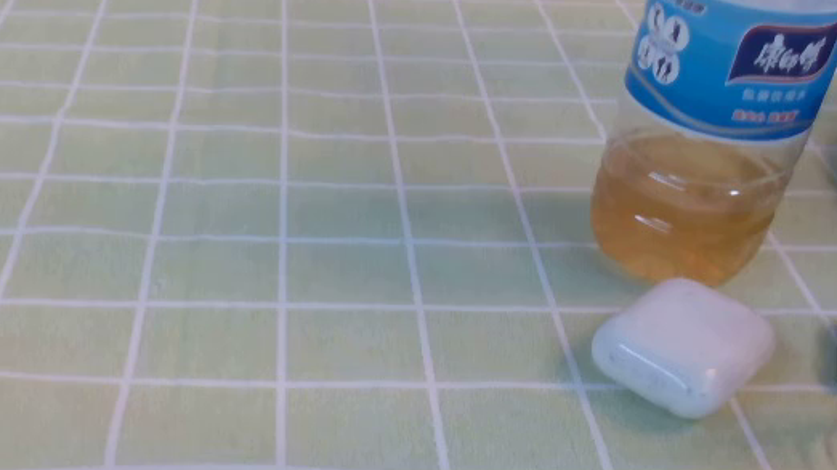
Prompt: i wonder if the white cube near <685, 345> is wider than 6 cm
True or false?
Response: false

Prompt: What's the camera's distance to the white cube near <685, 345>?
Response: about 29.3 cm

